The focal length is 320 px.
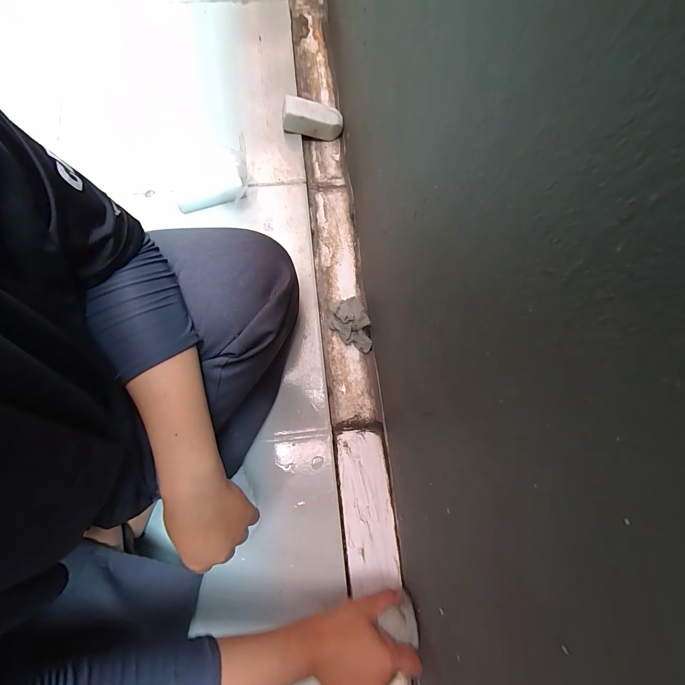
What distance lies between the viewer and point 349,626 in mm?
331

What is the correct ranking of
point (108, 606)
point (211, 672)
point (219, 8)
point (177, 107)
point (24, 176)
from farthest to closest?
point (177, 107), point (219, 8), point (108, 606), point (211, 672), point (24, 176)

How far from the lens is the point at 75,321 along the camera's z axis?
10.47 inches

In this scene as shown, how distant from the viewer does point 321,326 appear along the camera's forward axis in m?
0.49

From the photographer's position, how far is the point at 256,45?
1.961 feet

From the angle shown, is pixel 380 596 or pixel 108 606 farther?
pixel 380 596

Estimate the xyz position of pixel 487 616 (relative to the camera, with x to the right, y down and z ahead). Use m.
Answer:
(0.160, 0.304, 0.356)

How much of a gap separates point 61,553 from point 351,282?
0.42 metres

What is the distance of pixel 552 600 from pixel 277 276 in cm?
46.5

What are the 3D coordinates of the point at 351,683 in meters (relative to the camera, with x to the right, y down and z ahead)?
(0.009, 0.329, 0.310)

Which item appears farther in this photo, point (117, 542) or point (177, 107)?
point (177, 107)

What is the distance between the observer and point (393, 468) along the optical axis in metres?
0.45

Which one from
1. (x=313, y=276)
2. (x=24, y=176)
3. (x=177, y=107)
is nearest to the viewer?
(x=24, y=176)

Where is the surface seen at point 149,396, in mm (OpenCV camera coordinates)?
(-164, 45, 272)

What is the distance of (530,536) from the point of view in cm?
38.7

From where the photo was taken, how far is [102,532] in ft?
1.07

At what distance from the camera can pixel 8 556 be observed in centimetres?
20.5

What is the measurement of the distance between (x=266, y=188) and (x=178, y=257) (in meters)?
0.24

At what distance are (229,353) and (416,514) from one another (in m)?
0.32

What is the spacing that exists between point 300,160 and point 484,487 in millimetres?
564

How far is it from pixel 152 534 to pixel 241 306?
1.046ft

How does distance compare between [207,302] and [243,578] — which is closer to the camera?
[207,302]

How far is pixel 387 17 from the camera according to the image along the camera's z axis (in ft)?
1.12
